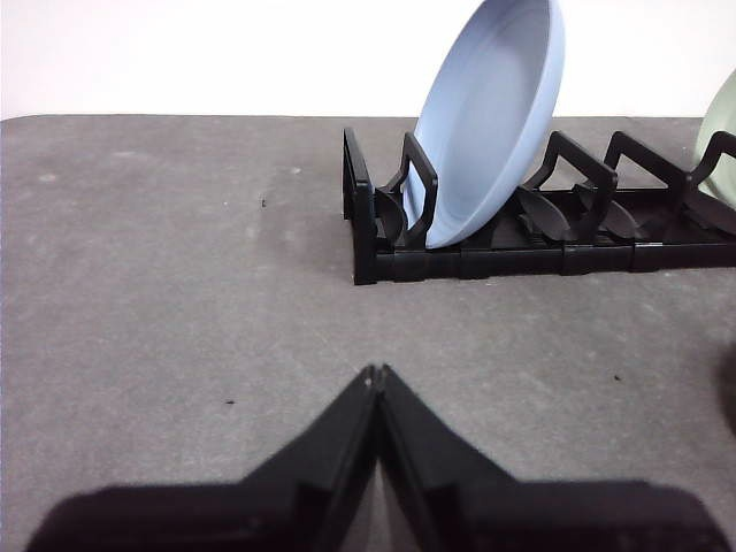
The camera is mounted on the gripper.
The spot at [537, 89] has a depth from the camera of 0.294 m.
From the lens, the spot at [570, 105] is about 0.767 m away.
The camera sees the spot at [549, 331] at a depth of 0.344 m.
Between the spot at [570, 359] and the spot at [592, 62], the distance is 0.571 m.
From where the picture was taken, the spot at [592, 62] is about 0.735 m away.
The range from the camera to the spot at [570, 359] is 0.323 m.
